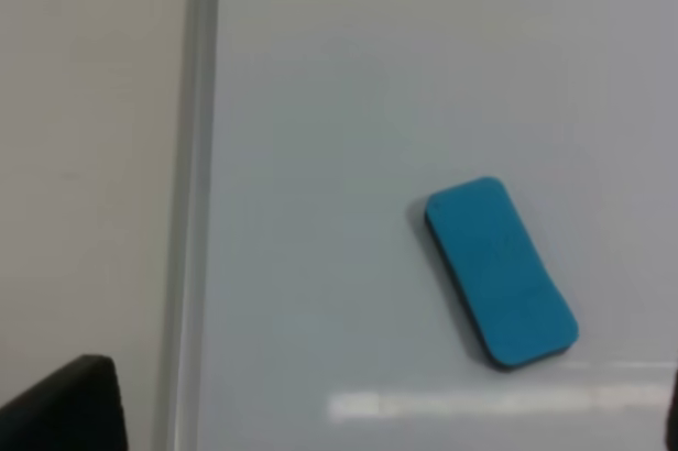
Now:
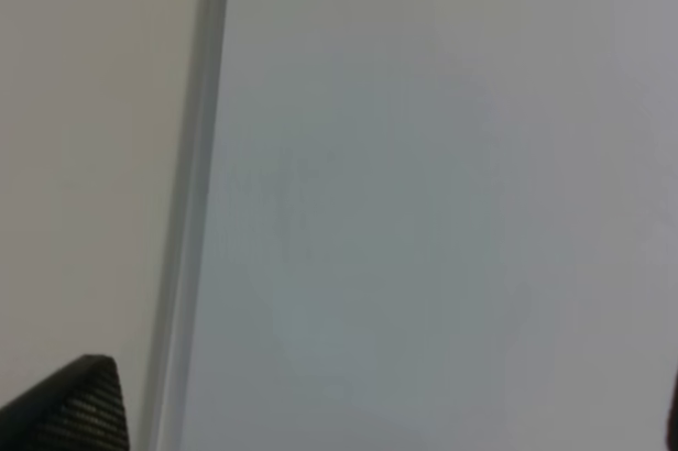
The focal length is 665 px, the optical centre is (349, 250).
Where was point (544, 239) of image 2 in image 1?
[568, 228]
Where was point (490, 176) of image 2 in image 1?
[511, 157]
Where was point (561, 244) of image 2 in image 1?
[587, 234]
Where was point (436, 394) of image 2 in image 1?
[453, 403]
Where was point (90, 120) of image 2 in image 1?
[81, 101]
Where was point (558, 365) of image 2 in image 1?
[580, 370]
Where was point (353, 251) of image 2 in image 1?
[366, 246]
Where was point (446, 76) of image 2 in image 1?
[464, 40]
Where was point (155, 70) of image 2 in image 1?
[147, 40]
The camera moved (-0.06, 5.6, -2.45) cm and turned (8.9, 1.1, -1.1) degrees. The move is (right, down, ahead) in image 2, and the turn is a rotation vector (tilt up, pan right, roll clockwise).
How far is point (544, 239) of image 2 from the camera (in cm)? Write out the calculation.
Match in image 1: (568, 228)
Lens distortion: small
With the camera's turn undone = (568, 228) rotated by (-8.9, -1.1, 1.1) degrees = (555, 336)
Parallax in y = 336 - 239 = 97 px
Pixels from centre = 336 - 250 = 86 px
Depth = (focal length * move down - pixels from centre * move ahead) / parallax = (665 * 5.6 - 86 * (-2.45)) / 97 = (3724 - (-210.7)) / 97 = 3934.7 / 97 = 40.6 cm
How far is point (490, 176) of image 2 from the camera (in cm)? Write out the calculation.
Match in image 1: (511, 157)
Lens distortion: small
With the camera's turn undone = (511, 157) rotated by (-8.9, -1.1, 1.1) degrees = (497, 264)
Parallax in y = 264 - 176 = 88 px
Pixels from centre = 264 - 250 = 14 px
Depth = (focal length * move down - pixels from centre * move ahead) / parallax = (665 * 5.6 - 14 * (-2.45)) / 88 = (3724 - (-34.3)) / 88 = 3758.3 / 88 = 42.7 cm
